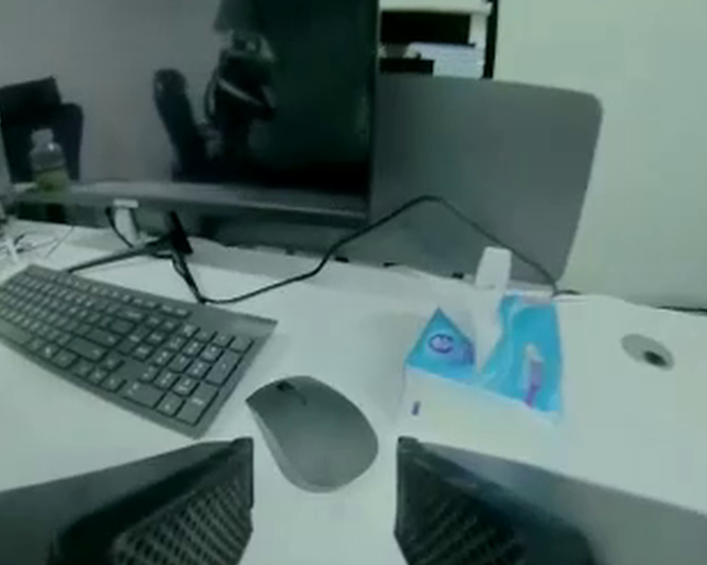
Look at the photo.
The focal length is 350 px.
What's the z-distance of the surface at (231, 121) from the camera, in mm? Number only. 305
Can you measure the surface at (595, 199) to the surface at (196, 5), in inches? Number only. 28.0
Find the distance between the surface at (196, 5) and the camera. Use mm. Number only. 254
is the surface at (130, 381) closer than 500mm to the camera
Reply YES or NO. YES
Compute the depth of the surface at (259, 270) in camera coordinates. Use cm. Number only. 47.0
